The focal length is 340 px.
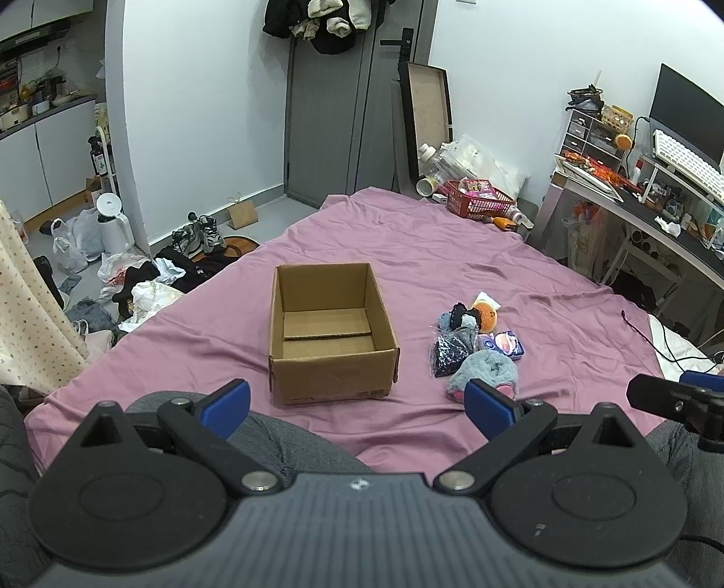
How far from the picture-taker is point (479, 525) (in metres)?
0.046

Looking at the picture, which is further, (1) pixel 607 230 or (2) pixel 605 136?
(1) pixel 607 230

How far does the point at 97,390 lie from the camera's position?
388 mm

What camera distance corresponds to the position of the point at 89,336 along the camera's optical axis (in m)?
0.890

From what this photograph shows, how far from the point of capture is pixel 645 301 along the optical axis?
36.52 inches

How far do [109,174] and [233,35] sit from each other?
0.860 m

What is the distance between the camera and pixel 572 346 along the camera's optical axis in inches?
22.17

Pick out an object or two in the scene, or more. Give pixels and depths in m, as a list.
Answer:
- cardboard box (333, 335): 0.533 m

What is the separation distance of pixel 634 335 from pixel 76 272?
210.1 centimetres

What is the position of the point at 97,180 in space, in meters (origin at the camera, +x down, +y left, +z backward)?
(-0.653, 1.407, -1.321)

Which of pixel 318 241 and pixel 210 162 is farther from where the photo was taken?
pixel 210 162

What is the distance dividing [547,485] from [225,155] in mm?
1733

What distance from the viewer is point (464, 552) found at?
4.1 cm

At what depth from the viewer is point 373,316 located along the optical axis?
51.9 cm

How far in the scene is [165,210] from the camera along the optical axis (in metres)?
1.314

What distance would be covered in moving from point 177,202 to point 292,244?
99.7cm

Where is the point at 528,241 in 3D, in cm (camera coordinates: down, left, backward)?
(-20.2, -56.9, -101.9)

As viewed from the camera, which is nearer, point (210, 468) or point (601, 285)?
point (210, 468)
